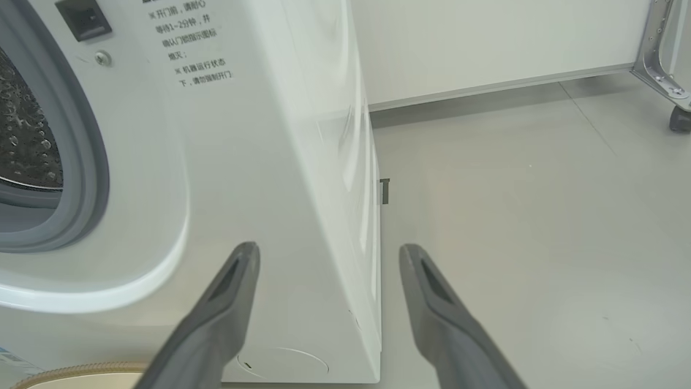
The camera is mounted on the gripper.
| the spot at (287, 360) depth estimate | 38.0 cm |
| the spot at (22, 311) depth estimate | 33.5 cm |
| the spot at (493, 131) depth estimate | 82.0 cm |
| the castor at (681, 115) depth estimate | 68.5 cm |
| the spot at (469, 156) depth estimate | 76.7 cm |
